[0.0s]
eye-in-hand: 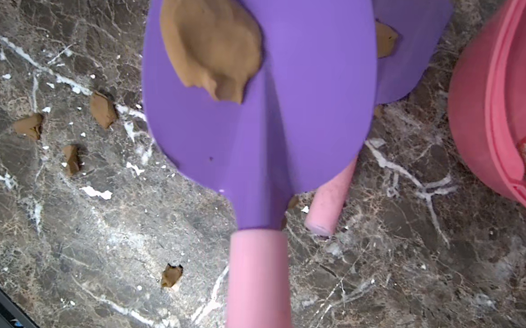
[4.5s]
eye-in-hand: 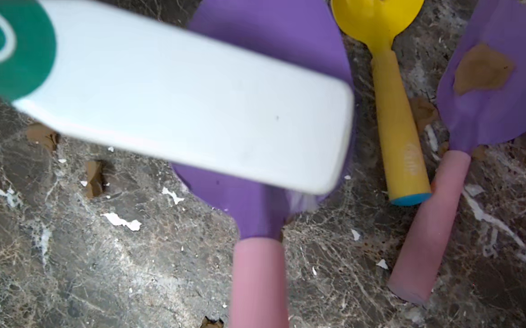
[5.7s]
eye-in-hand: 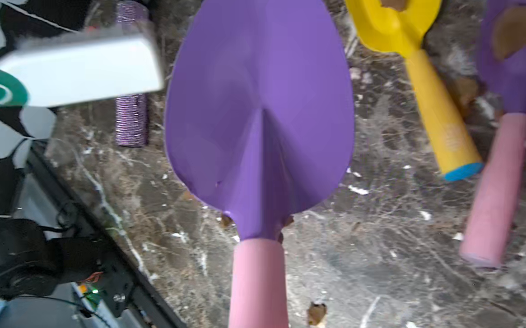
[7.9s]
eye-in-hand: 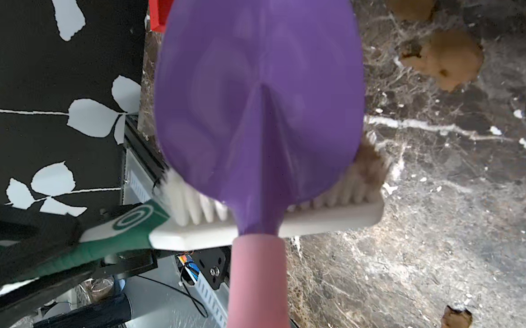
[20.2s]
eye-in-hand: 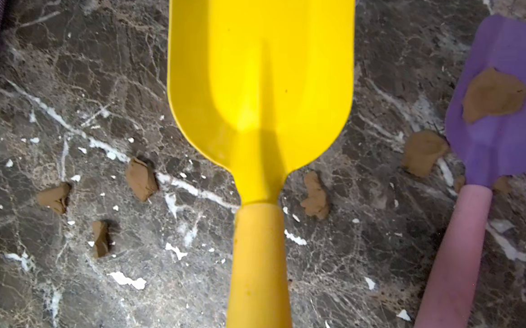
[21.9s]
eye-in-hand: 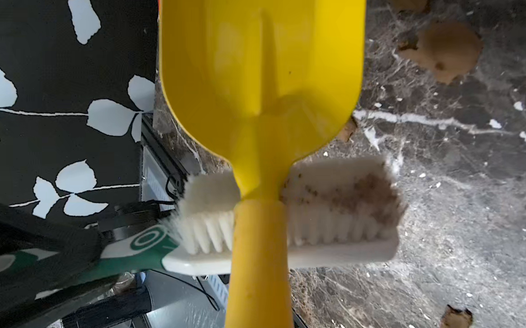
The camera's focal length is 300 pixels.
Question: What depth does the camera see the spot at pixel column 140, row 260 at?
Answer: roughly 12.4 cm

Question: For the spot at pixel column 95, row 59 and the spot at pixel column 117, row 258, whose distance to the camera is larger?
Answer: the spot at pixel column 95, row 59

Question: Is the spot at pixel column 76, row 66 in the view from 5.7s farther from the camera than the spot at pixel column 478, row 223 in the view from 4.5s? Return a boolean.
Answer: false

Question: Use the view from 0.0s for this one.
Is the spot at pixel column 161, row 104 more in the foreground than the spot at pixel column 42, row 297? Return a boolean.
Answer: true

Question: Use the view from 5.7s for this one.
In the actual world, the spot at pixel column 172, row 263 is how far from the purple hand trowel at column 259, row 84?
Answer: roughly 33.0 cm

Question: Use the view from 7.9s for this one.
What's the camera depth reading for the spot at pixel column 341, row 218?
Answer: roughly 10.6 cm

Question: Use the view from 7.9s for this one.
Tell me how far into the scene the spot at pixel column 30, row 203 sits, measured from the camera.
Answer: roughly 61.0 cm

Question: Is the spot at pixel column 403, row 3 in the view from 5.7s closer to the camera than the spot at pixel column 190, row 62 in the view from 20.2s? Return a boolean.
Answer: false

